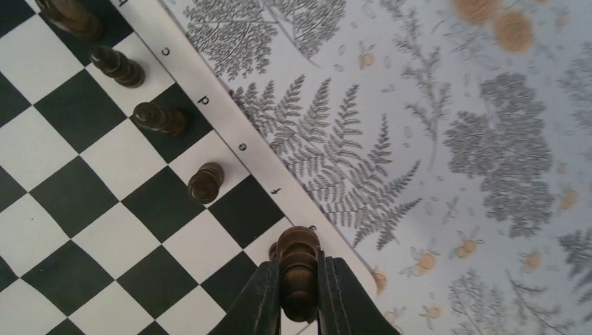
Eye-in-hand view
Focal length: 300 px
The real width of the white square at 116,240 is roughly 1.4 inches.
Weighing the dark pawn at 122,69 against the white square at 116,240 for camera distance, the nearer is the dark pawn.
